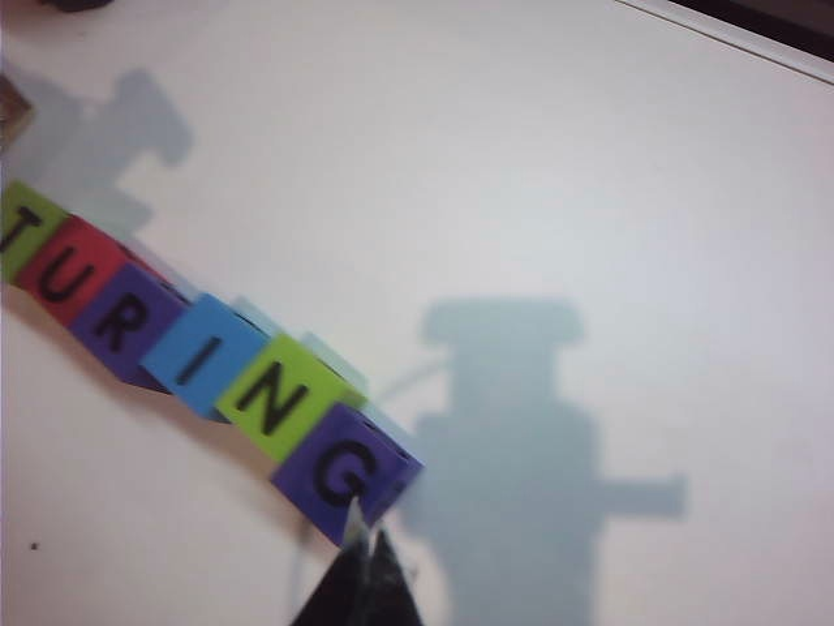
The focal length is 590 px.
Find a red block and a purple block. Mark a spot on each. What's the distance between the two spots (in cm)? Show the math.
Red block: pixel (68, 273), depth ≈ 34.0 cm
Purple block: pixel (134, 309), depth ≈ 32.7 cm
Offset in the image plane ≈ 4.9 cm
Depth offset = 34.0 - 32.7 = 1.3 cm
Distance = sqrt(offset in the image plane^2 + depth offset^2) = sqrt(4.9^2 + 1.3^2) = 5.1 cm
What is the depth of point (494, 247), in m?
0.363
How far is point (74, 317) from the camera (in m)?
0.332
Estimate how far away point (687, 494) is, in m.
0.311
